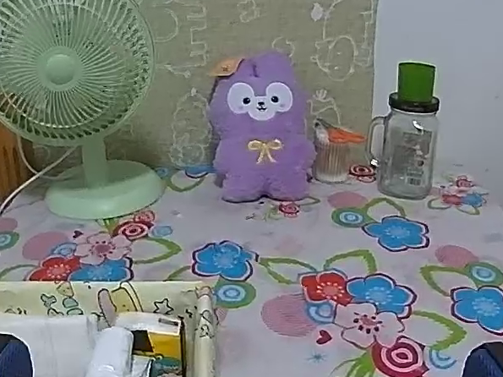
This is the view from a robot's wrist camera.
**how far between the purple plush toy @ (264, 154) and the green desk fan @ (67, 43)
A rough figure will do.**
29 cm.

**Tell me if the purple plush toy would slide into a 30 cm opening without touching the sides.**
Yes.

